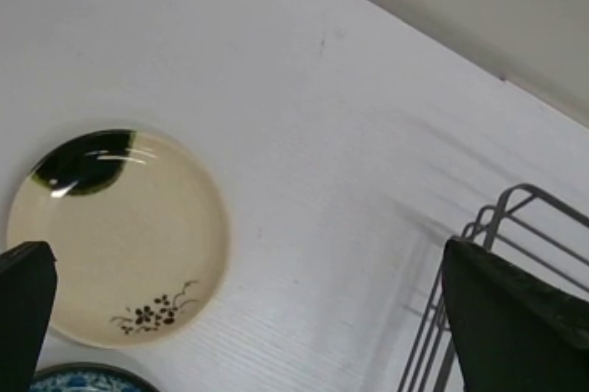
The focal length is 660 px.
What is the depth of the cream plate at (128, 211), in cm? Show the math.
True size ~ 14.9 cm
Edge pixels: (72, 141), (175, 331)
Size in pixels = sqrt((175 - 72)**2 + (331 - 141)**2) = 216 px
Distance from the camera = focal length * true size / size in pixels = 660 * 14.9 / 216 = 45.5 cm
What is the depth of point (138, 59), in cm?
49.6
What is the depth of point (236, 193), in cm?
49.8
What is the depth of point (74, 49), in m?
0.481
